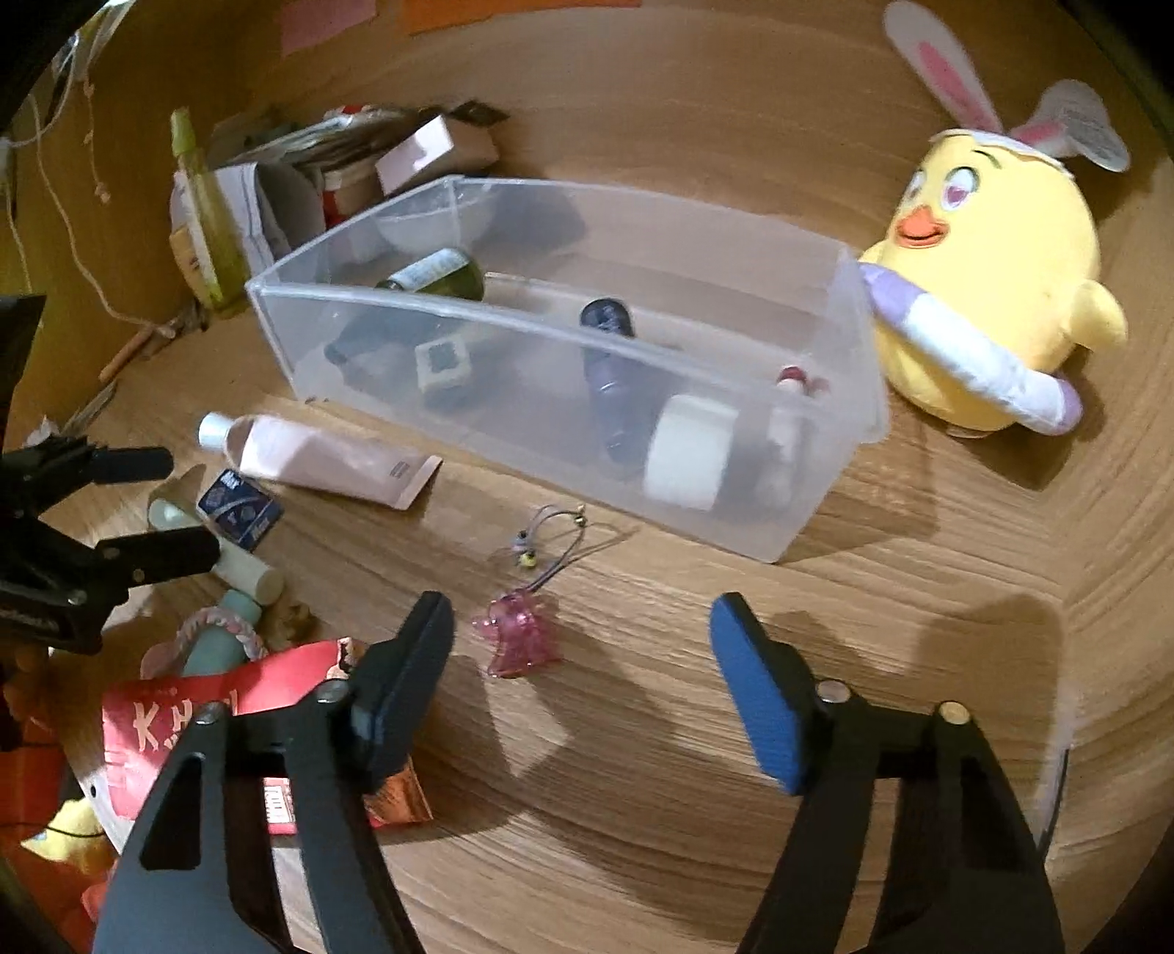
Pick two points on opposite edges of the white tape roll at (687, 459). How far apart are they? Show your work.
Real size ≈ 2.4 cm
Opposite edges: (650, 442), (728, 461)
Size in pixels = √((728 - 650)² + (461 - 442)²) = 80 px
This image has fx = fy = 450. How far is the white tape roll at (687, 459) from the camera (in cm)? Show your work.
Distance from the camera = focal length × real size / size in pixels = 450 × 2.4 / 80 = 13.5 cm
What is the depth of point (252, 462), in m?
0.180
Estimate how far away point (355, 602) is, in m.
0.145
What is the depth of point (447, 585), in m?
0.151
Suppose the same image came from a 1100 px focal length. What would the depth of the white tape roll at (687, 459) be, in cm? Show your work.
Distance from the camera = focal length × real size / size in pixels = 1100 × 2.4 / 80 = 33.0 cm
